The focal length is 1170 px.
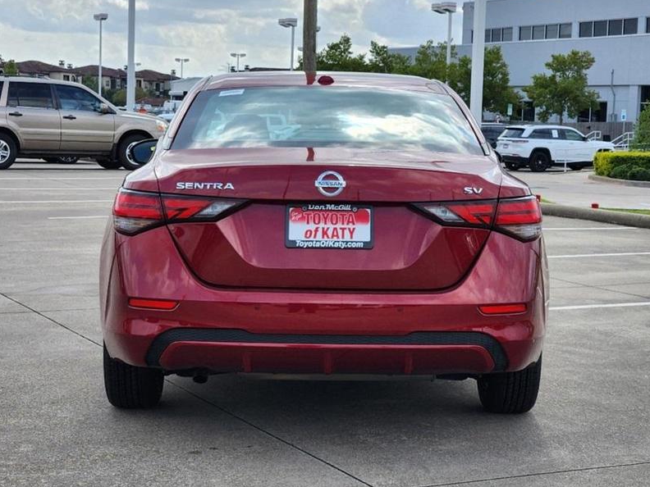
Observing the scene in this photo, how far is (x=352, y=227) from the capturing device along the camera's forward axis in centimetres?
471

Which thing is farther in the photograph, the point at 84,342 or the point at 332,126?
the point at 84,342

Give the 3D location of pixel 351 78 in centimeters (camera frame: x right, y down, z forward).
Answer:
(14, -87, 616)

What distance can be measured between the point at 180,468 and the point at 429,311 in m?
1.17

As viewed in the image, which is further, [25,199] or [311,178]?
[25,199]

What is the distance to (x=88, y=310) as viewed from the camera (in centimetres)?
821

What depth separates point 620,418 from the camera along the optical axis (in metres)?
5.62

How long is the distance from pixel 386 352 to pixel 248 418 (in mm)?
1031

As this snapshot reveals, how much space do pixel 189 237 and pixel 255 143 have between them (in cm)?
67

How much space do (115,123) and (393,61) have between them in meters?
50.0

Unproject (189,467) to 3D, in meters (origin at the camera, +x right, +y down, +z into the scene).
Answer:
(-0.54, 0.90, 4.65)

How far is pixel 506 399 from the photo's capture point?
18.1 feet

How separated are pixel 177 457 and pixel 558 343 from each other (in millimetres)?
3408

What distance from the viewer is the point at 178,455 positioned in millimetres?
4817

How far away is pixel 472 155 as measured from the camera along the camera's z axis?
208 inches

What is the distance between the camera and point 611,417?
221 inches

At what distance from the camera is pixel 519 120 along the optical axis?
3049 inches

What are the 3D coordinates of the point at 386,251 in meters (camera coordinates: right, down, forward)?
(0.25, 0.03, 4.71)

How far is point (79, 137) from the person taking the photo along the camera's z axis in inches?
972

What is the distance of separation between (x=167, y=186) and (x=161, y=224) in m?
0.16

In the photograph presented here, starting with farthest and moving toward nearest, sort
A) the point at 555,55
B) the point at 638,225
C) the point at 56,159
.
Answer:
the point at 555,55, the point at 56,159, the point at 638,225

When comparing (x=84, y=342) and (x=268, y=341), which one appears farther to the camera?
(x=84, y=342)

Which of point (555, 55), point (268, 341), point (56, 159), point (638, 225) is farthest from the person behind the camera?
point (555, 55)
